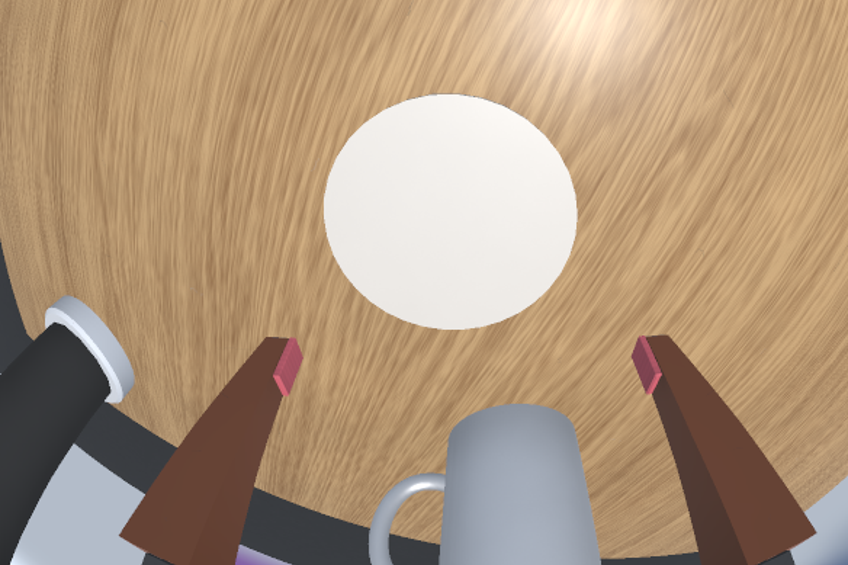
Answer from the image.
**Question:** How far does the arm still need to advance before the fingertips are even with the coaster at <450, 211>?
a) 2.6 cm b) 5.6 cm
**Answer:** b

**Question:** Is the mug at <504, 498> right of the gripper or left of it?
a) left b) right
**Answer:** b

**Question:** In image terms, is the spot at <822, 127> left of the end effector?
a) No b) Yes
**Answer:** a

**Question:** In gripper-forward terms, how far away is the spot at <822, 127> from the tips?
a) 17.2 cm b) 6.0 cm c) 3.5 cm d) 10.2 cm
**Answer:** b

